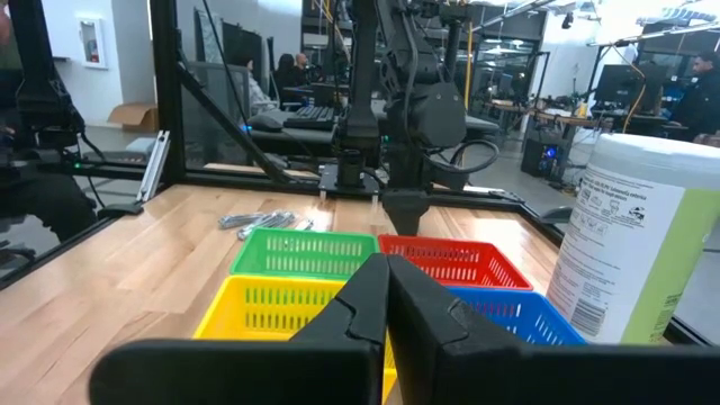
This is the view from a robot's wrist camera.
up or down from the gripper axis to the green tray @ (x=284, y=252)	Down
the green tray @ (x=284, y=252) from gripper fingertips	0.359 metres
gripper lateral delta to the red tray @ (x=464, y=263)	Right 0.127 metres
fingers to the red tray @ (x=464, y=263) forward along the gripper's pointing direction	0.318 metres
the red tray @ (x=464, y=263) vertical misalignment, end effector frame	Down 0.180 metres
